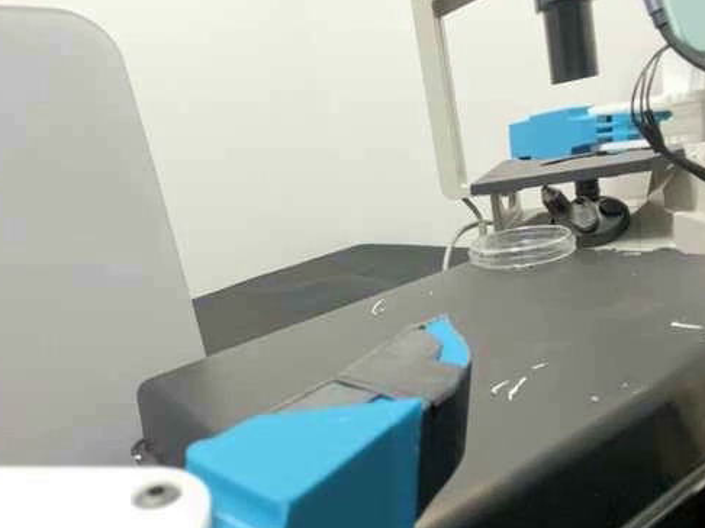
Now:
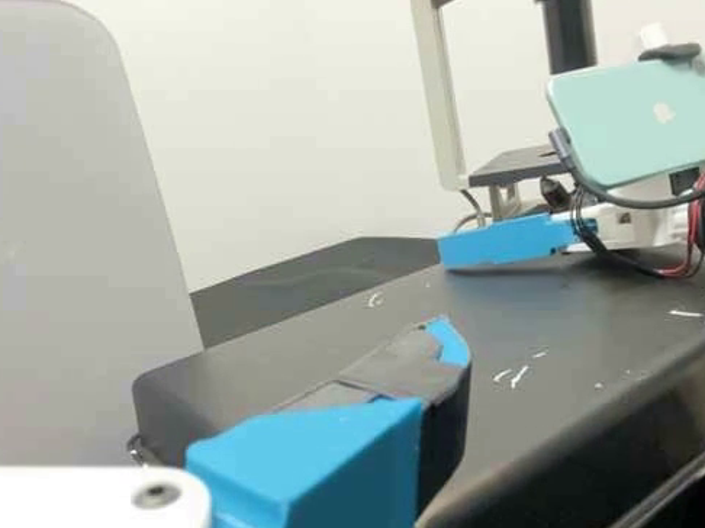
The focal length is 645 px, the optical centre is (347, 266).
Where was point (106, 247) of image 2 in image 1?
[105, 253]
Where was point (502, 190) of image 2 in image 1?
[504, 199]
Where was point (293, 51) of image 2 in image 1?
[296, 60]
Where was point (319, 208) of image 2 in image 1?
[321, 216]
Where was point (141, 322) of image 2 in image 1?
[139, 329]
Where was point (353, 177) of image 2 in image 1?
[355, 186]
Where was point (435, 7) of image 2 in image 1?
[437, 18]
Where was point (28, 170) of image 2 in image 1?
[27, 176]
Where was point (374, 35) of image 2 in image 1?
[377, 45]
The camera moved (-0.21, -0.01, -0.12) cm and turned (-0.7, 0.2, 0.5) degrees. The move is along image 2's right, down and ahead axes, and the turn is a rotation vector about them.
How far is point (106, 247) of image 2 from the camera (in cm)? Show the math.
Same point in image 1: (105, 253)
Lens distortion: small
With the camera's turn undone = (105, 253) rotated by (0.7, -0.2, -0.5) degrees = (102, 247)
Shift in x = 102 − 106 = -4 px, too small to triangulate
Depth ≈ 43.2 cm
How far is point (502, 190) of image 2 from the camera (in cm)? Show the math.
Same point in image 1: (504, 199)
Lens distortion: small
With the camera's turn undone = (504, 199) rotated by (0.7, -0.2, -0.5) degrees = (501, 190)
Shift in x = 501 − 502 = -1 px, too small to triangulate
Depth ≈ 69.3 cm
